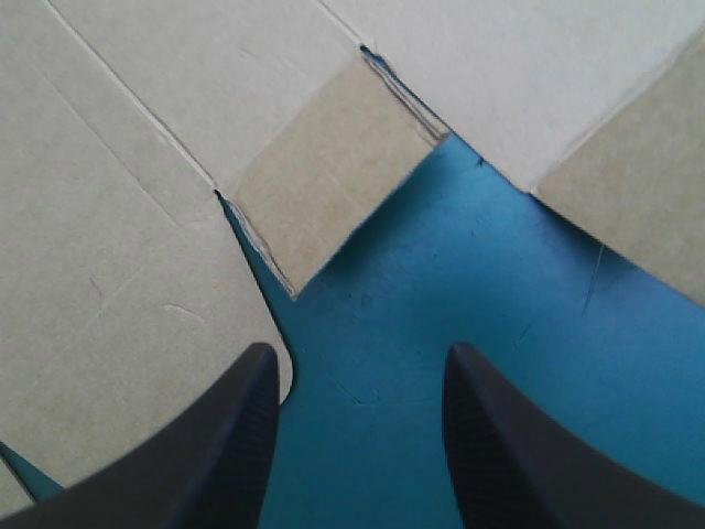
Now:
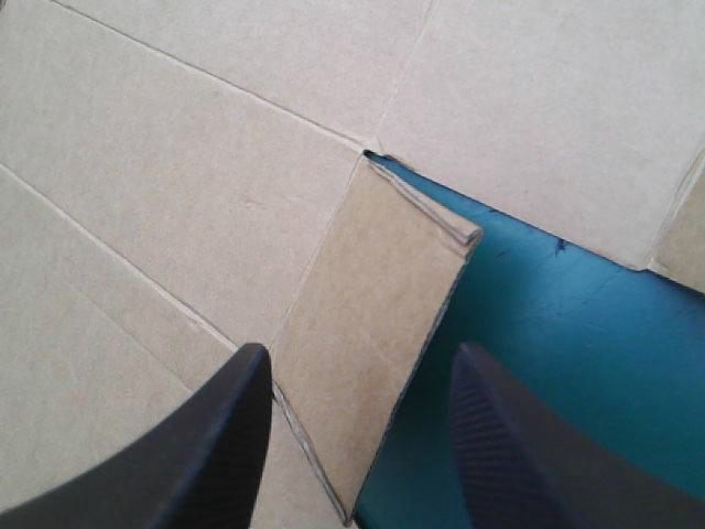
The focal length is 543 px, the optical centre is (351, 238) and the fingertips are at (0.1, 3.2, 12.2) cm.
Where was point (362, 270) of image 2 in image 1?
[341, 136]
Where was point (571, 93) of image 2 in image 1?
[526, 58]
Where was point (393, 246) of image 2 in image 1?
[375, 125]
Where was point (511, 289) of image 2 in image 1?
[437, 182]
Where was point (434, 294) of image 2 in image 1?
[404, 165]
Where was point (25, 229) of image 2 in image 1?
out of view
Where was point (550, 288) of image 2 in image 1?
[463, 188]
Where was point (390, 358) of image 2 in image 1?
[356, 200]
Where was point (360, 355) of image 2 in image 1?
[328, 195]
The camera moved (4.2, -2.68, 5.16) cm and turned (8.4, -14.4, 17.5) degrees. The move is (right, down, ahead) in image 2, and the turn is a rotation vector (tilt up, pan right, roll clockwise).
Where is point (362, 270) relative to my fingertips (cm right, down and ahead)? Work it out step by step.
Same point in image 1: (341, 136)
Lens distortion: small
Corrected for the turn = (341, 136) rotated by (-8.4, 14.4, -17.5) degrees = (458, 202)
Parallax in x = 458 - 362 = 96 px
Pixels from centre = 458 - 351 = 107 px
Depth = (focal length * move right - pixels from centre * move ahead) / parallax = (543 * 4.2 - 107 * 5.16) / 96 = (2280.6 - 552.12) / 96 = 1728.48 / 96 = 18.0 cm
Right of the camera = (x - centre x) * depth / focal length = (362 - 351) * 18.0 / 543 = 0.4 cm
Down from the camera = (y - centre y) * depth / focal length = (270 - 238) * 18.0 / 543 = 1.1 cm
Offset = (right, down, depth) - fingertips = (0.4, 1.1, 18.0) - (0.1, 3.2, 12.2) = (0.3, -2.1, 5.8) cm
Between the fingers? no
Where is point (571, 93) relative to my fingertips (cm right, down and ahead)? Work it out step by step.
Same point in image 1: (526, 58)
Lens distortion: small
Corrected for the turn = (526, 58) rotated by (-8.4, 14.4, -17.5) degrees = (621, 60)
Parallax in x = 621 - 571 = 50 px
Pixels from centre = 621 - 351 = 270 px
Depth = (focal length * move right - pixels from centre * move ahead) / parallax = (543 * 4.2 - 270 * 5.16) / 50 = (2280.6 - 1393.2) / 50 = 887.4 / 50 = 17.7 cm
Right of the camera = (x - centre x) * depth / focal length = (571 - 351) * 17.7 / 543 = 7.2 cm
Down from the camera = (y - centre y) * depth / focal length = (93 - 238) * 17.7 / 543 = -4.7 cm
Offset = (right, down, depth) - fingertips = (7.2, -4.7, 17.7) - (0.1, 3.2, 12.2) = (7.1, -7.9, 5.5) cm
Between the fingers? no
